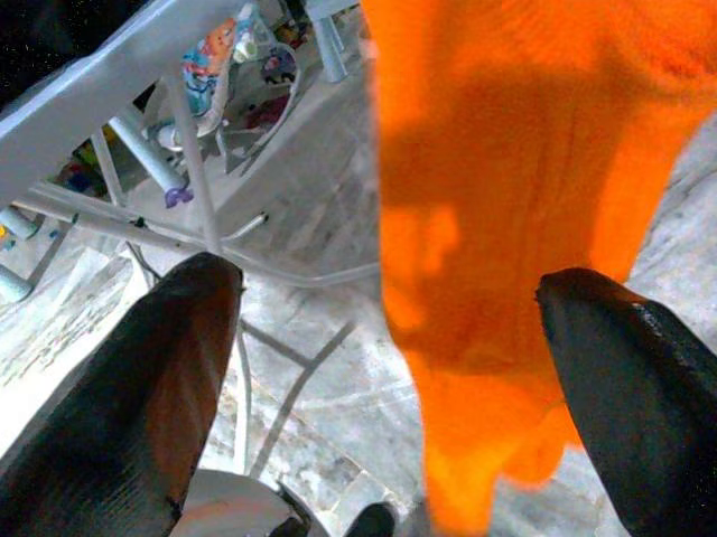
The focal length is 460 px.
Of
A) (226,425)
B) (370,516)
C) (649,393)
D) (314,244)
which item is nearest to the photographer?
(649,393)

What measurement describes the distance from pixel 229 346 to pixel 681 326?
0.270 feet

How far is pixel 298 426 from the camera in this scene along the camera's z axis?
2.922 ft

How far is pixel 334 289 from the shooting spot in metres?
1.072

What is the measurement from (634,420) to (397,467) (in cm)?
78.8

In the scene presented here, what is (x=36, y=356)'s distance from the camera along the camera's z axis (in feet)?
4.528

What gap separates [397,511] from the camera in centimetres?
74.2

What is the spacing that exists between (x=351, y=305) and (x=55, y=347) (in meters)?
0.976

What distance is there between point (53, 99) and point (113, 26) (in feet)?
0.362

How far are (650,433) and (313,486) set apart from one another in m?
0.849

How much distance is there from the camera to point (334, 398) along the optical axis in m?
0.900

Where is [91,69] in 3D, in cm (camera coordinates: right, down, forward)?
(-24.8, -17.9, 42.2)

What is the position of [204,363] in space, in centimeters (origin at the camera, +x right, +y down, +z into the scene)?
(-2.7, 1.8, 7.9)

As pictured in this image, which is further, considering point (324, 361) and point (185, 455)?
point (324, 361)

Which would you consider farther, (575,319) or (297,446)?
(297,446)

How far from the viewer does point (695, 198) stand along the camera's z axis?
2.914ft

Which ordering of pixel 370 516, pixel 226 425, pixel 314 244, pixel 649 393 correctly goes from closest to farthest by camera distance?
pixel 649 393
pixel 370 516
pixel 226 425
pixel 314 244

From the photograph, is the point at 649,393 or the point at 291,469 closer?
the point at 649,393

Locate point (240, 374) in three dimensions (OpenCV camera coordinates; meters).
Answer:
(-0.222, 0.211, 0.856)

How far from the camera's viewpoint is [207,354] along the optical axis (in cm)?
8.1

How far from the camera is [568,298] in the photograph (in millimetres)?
89

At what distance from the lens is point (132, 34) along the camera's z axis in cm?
43.7

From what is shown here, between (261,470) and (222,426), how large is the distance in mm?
146
